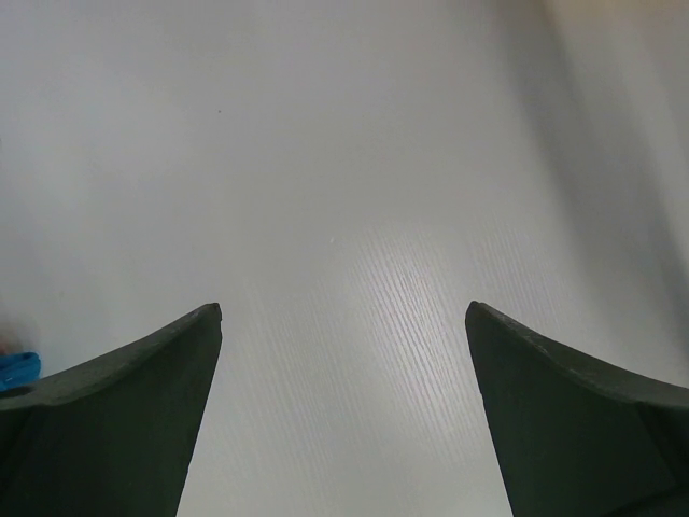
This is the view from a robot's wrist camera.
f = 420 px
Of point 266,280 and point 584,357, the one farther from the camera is point 266,280.
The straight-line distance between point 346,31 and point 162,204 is 202 millimetres.
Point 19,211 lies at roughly 287 millimetres from the camera.
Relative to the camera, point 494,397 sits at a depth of 123 millimetres.
